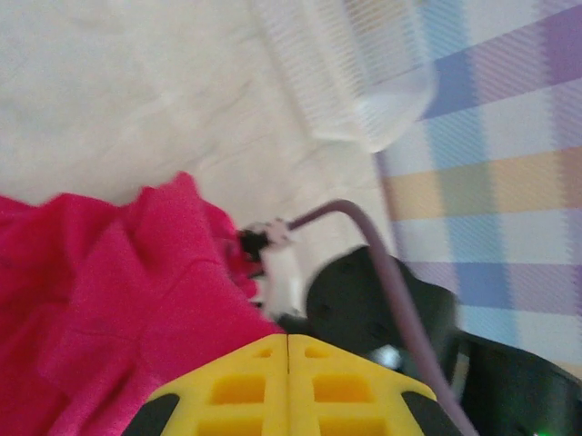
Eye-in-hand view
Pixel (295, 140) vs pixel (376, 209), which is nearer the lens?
pixel (295, 140)
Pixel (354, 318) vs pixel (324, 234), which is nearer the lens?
pixel (354, 318)
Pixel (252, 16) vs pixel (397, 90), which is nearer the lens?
pixel (252, 16)
